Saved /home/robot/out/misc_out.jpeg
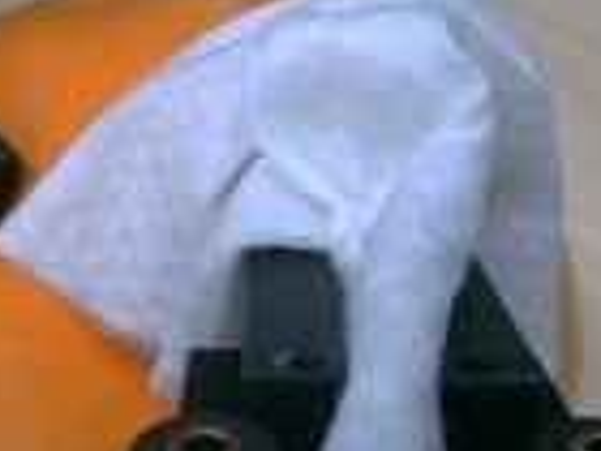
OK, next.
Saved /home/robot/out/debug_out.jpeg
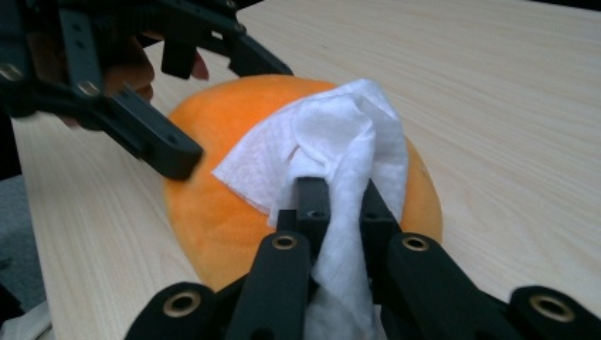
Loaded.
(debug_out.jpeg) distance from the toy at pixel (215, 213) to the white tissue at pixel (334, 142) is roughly 4.6 centimetres
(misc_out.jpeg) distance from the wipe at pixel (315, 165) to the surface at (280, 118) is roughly 0.6 centimetres
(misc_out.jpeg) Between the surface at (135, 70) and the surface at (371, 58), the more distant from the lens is the surface at (135, 70).
